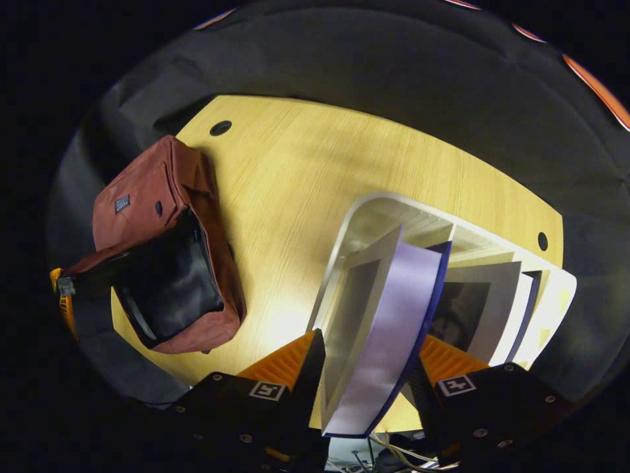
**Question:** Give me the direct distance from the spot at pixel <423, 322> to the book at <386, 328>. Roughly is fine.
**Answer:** I get 2 centimeters.

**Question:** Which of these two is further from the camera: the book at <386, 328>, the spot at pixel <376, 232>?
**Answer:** I'd go with the spot at pixel <376, 232>.

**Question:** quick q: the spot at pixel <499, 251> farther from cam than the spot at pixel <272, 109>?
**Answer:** No

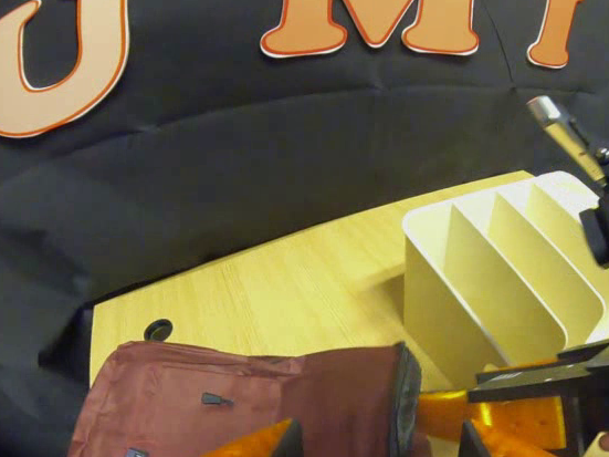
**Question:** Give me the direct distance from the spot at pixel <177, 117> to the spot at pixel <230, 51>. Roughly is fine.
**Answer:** I get 13 centimeters.

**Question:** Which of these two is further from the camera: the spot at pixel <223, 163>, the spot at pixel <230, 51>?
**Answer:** I'd go with the spot at pixel <223, 163>.

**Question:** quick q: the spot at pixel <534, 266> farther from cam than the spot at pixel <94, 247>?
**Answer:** No

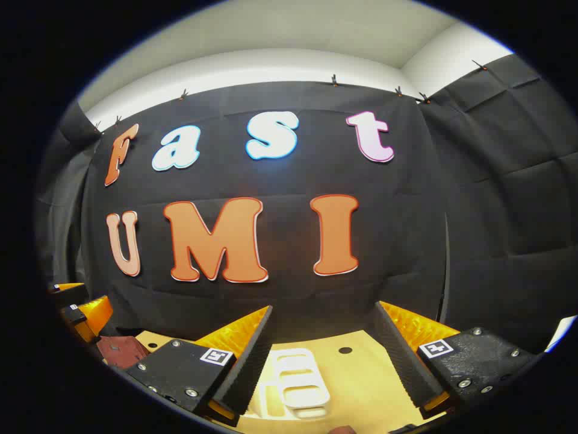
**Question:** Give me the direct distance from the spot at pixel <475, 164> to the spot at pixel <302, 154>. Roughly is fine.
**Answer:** I get 76 centimeters.

